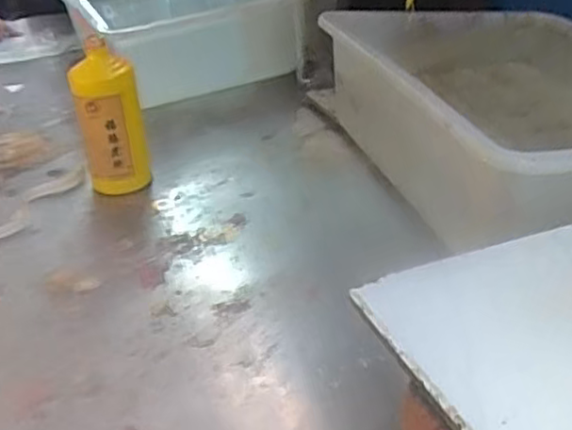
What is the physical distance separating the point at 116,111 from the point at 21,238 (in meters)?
0.19

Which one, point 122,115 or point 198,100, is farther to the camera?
point 198,100

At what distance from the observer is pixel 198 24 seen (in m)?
1.04

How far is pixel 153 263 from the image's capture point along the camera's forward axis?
76.0 centimetres

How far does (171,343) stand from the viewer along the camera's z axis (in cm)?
65.0

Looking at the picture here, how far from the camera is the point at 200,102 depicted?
1141 millimetres

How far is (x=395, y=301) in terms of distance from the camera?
1.663 ft

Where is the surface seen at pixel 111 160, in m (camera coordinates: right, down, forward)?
(-0.225, -0.070, 0.869)

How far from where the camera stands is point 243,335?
25.96 inches

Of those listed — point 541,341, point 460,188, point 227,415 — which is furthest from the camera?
point 460,188

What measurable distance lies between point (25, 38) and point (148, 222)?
72.8cm

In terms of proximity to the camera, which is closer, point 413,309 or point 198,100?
point 413,309

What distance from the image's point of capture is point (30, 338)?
0.66m

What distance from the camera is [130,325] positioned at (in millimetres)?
670

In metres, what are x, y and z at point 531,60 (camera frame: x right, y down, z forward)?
(0.349, -0.218, 0.970)

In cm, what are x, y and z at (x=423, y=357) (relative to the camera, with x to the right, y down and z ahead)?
(9.1, 9.5, 45.0)

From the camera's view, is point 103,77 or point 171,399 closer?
point 171,399

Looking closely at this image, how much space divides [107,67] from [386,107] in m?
0.33

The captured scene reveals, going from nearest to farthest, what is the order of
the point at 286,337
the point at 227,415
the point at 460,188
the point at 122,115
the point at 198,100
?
the point at 227,415, the point at 286,337, the point at 460,188, the point at 122,115, the point at 198,100

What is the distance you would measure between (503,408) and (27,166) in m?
0.76

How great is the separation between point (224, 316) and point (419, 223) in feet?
0.88

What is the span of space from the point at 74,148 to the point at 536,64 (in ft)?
2.21

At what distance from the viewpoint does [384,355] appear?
2.072ft
